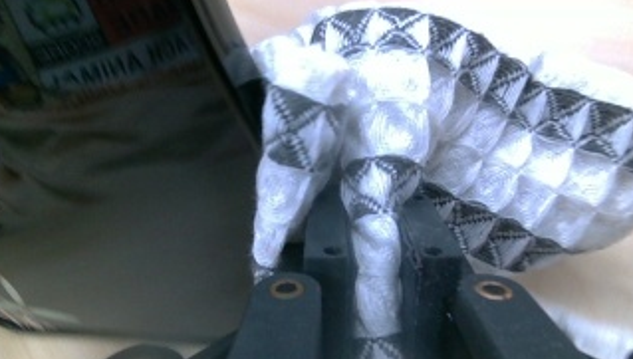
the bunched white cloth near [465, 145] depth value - 9.4 centimetres
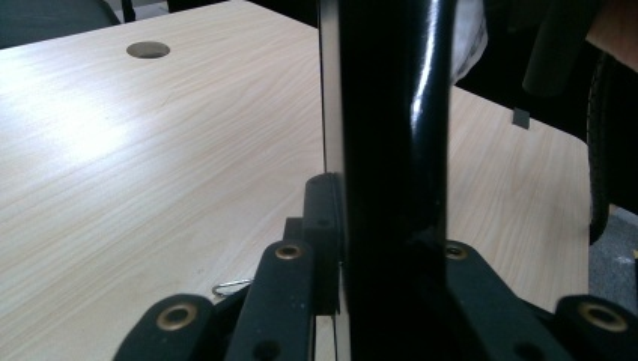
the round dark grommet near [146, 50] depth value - 40.8 centimetres
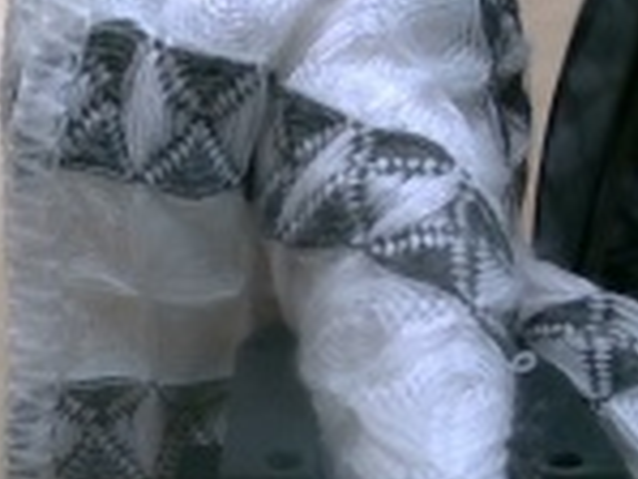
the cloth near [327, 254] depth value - 8.0 centimetres
